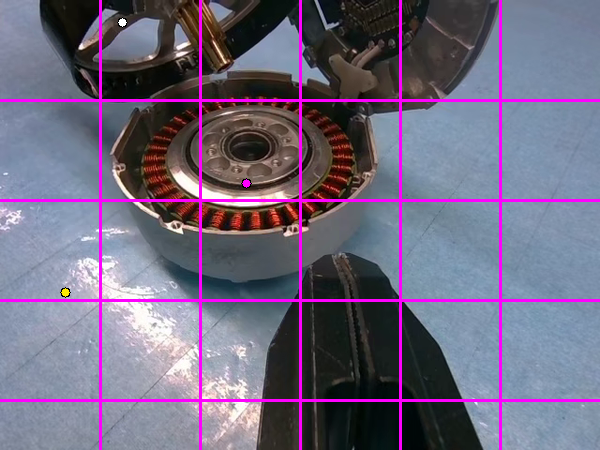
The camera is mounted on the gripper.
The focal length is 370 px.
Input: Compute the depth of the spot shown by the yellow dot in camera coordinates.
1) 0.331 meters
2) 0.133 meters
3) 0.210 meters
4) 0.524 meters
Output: 2
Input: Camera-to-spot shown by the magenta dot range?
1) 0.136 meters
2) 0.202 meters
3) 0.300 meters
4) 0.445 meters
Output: 1
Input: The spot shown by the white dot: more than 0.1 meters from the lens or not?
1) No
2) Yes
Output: 2
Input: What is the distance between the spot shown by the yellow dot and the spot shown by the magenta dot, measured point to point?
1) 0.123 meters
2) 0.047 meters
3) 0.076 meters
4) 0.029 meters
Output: 3
